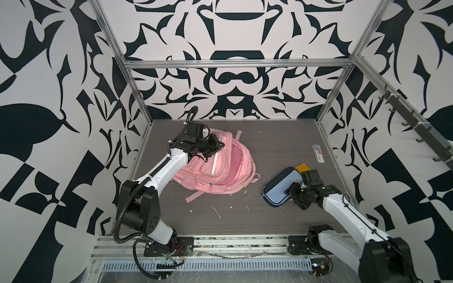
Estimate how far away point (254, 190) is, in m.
0.930
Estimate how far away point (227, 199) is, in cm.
89.4
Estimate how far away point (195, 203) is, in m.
0.882
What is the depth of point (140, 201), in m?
0.438
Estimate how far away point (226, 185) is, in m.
0.869
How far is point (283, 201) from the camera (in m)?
0.846
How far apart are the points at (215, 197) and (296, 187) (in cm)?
38.9
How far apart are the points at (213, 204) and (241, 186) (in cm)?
16.3
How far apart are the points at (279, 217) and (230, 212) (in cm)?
23.0
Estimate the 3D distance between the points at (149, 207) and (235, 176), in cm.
51.8
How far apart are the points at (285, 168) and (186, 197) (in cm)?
53.5
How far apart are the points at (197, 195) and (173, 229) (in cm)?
24.7
